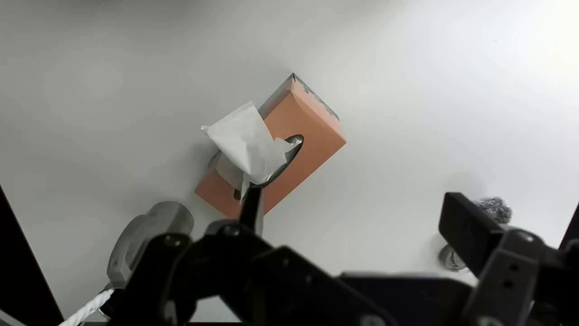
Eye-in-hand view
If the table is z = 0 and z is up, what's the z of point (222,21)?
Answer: Point (222,21) is 0.0 cm above the table.
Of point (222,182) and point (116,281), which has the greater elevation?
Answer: The one that's higher is point (116,281).
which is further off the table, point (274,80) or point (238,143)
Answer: Of point (274,80) and point (238,143), point (238,143) is higher.
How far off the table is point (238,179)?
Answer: Measured up from the table, point (238,179) is at 13.0 cm.
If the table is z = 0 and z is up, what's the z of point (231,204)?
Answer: Measured up from the table, point (231,204) is at 12.2 cm.
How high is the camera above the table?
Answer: The camera is 58.8 cm above the table.
